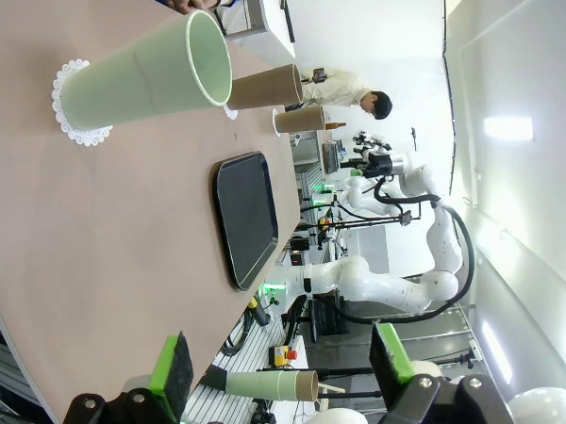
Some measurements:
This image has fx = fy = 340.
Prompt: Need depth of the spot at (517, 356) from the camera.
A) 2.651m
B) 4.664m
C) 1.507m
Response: A) 2.651m

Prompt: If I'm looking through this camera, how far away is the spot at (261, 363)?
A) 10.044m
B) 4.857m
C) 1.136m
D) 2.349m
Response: C) 1.136m

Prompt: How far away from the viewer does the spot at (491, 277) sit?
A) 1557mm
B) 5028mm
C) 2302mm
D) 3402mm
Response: D) 3402mm

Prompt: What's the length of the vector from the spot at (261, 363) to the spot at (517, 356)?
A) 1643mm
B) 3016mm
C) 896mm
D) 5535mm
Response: B) 3016mm

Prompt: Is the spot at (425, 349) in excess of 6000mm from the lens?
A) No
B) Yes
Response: A) No

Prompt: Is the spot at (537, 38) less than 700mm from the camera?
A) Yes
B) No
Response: B) No

